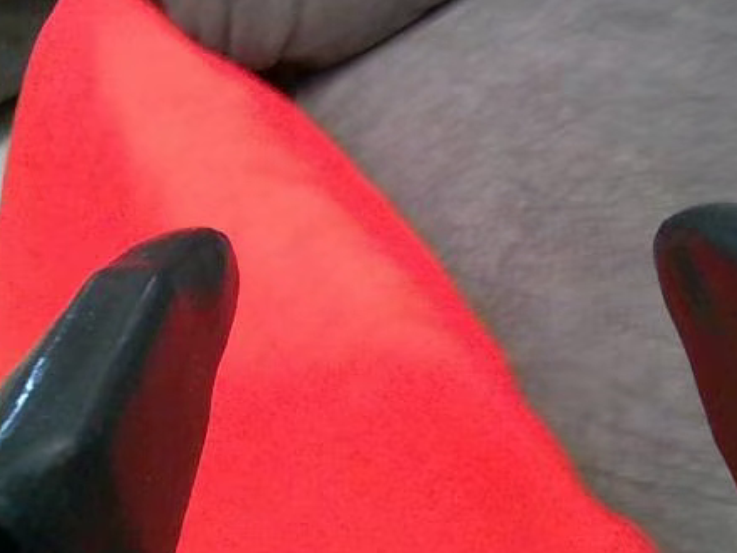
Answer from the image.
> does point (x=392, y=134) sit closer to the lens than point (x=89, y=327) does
Nope.
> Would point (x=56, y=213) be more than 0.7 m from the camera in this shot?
Nope.
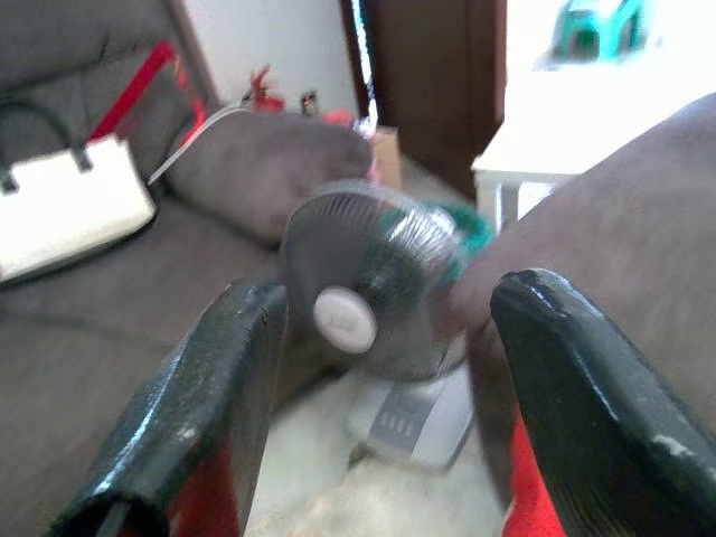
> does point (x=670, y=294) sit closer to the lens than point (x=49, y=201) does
Yep.
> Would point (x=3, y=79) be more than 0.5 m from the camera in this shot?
Yep.
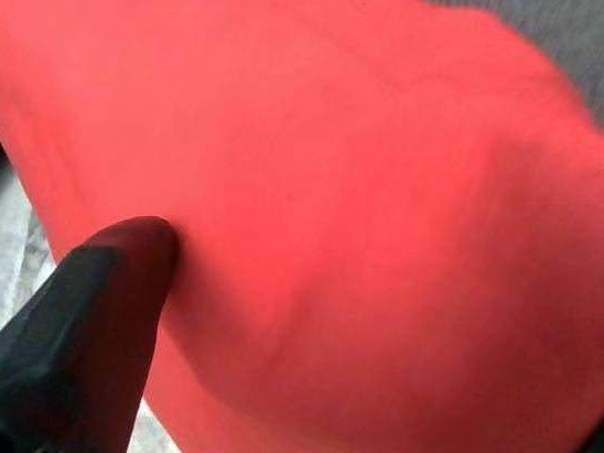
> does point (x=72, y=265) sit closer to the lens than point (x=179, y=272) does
Yep.
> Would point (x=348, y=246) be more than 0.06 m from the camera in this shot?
Yep.
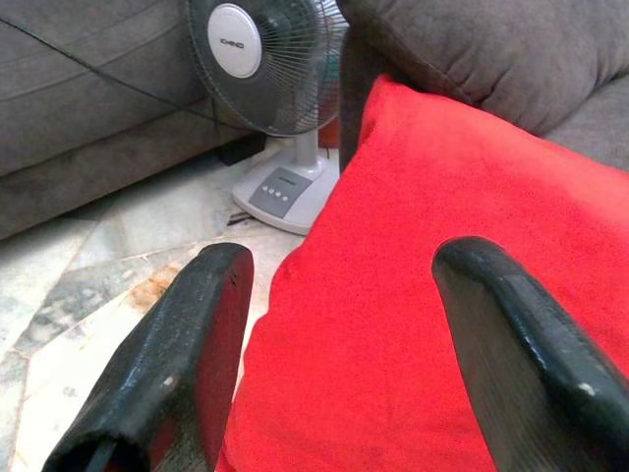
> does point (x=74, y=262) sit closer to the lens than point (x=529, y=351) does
Nope.
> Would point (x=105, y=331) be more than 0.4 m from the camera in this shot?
Yep.
